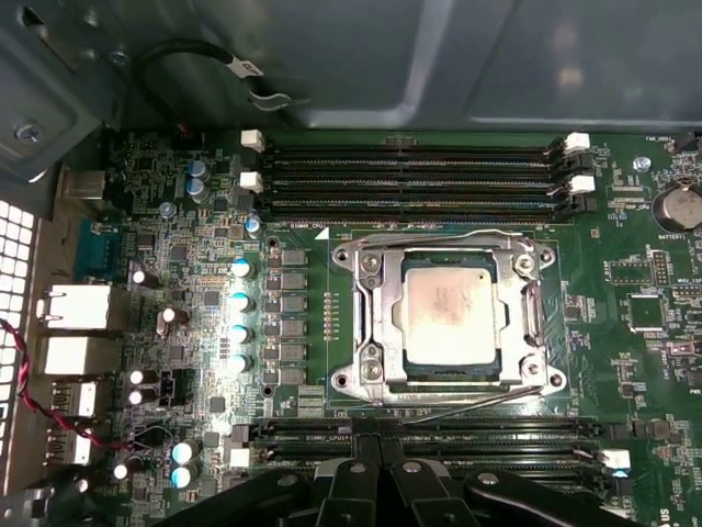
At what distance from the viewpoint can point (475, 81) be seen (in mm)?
178

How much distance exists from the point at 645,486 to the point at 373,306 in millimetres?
139

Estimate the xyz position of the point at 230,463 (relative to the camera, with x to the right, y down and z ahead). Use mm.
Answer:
(-46, 75, 165)

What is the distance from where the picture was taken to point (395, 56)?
16.8 centimetres

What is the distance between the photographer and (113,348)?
0.597ft

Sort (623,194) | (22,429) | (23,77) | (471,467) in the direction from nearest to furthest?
(23,77)
(22,429)
(471,467)
(623,194)

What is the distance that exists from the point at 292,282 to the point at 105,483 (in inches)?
4.50

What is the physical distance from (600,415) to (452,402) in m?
0.066

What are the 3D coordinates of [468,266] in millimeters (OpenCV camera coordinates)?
(53, -1, 196)

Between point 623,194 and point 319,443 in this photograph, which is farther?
point 623,194

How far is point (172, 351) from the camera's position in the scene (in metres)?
0.190

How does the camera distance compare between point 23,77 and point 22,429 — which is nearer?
point 23,77

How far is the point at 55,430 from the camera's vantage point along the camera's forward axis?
0.169 m

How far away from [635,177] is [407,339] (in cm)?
13.9

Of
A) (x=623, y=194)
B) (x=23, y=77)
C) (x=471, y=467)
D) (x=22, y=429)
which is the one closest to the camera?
(x=23, y=77)

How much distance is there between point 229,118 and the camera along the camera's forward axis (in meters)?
0.204

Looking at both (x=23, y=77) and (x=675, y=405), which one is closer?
(x=23, y=77)

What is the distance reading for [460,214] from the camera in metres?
0.201

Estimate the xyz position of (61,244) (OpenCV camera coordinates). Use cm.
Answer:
(-11.8, -1.0, 17.6)

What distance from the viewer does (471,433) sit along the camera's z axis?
0.601 feet

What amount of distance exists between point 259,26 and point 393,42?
49mm

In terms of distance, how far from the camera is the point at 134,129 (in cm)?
21.1

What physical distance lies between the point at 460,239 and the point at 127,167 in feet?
0.531
